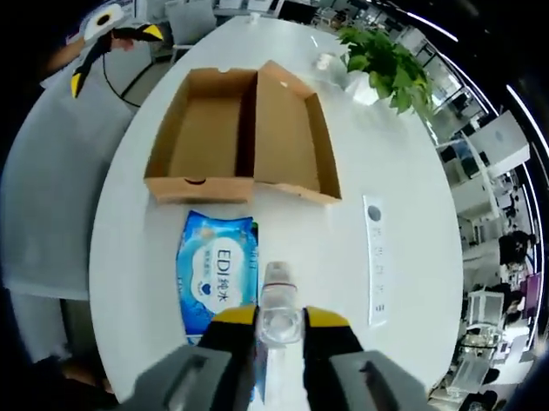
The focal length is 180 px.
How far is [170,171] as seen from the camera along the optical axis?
11.64 inches

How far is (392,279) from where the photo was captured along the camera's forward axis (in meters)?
0.329

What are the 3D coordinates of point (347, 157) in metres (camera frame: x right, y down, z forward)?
(0.175, -0.119, 0.409)

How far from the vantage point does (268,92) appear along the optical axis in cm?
31.5

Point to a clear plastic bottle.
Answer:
(278,288)

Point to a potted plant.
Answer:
[387,71]

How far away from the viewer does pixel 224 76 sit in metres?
0.324

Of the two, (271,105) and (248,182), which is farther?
(271,105)

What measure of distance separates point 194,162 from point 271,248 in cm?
21.0

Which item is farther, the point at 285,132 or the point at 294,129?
the point at 294,129

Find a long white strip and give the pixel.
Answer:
[374,267]

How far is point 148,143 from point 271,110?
10.39 inches

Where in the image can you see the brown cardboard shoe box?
[244, 136]

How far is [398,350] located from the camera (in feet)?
0.881

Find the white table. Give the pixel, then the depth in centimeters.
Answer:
(405, 172), 46.3 centimeters

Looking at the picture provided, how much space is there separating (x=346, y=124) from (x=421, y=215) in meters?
0.354

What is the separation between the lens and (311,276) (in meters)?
0.294

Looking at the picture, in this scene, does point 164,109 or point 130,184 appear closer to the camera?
point 130,184

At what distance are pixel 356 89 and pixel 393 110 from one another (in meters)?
0.281

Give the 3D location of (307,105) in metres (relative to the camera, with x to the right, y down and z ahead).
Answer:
(0.080, -0.254, 0.407)

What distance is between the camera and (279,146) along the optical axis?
0.288 m

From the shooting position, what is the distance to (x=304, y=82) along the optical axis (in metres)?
0.494
